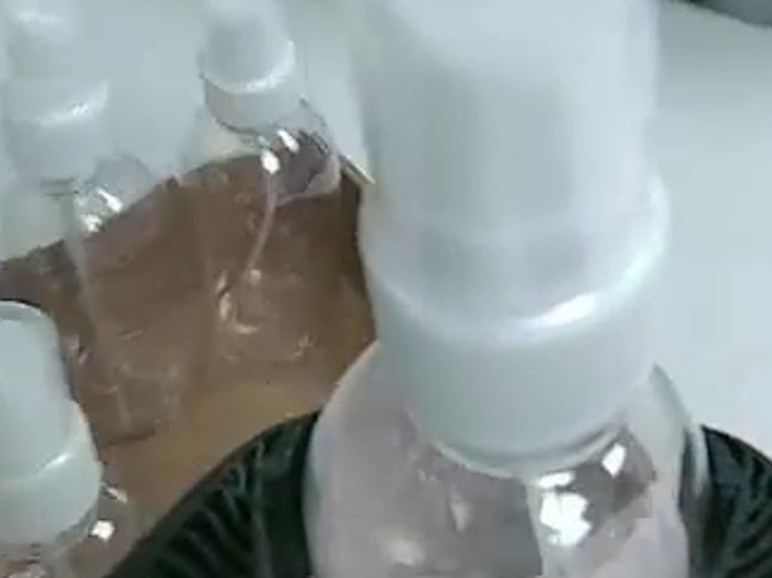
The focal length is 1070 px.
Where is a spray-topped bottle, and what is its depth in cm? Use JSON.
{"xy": [103, 235], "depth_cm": 26.3}
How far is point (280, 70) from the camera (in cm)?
25.7
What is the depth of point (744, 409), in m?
0.37
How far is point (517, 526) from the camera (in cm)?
11.2
